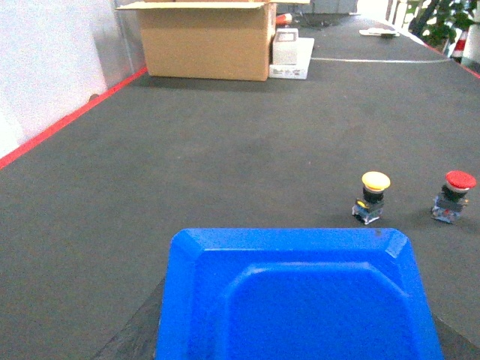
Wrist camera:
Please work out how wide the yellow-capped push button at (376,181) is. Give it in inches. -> 1.5 in
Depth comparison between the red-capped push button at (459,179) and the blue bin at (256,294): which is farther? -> the red-capped push button
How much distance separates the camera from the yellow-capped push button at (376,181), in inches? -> 17.3 in
